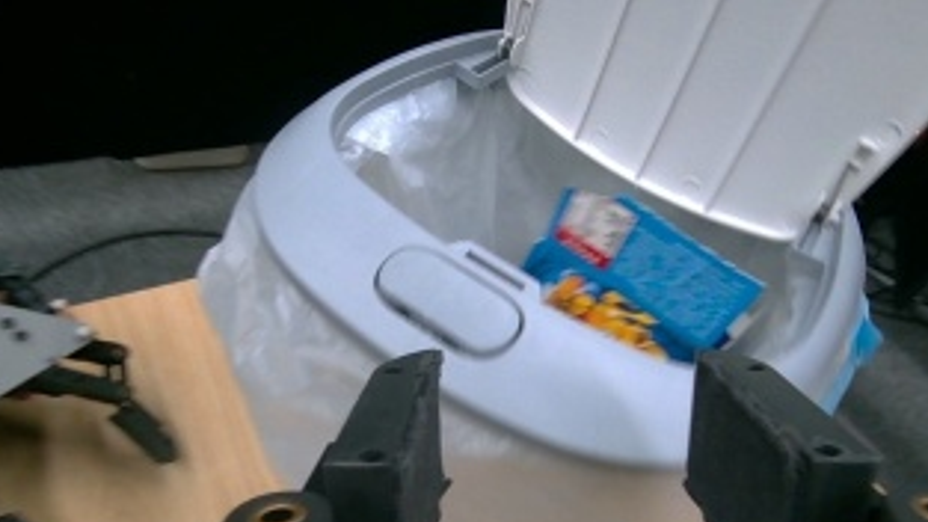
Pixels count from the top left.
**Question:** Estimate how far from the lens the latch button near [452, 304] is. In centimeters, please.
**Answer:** 16.5 centimeters

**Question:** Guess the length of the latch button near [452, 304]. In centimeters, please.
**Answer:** 4.0 centimeters

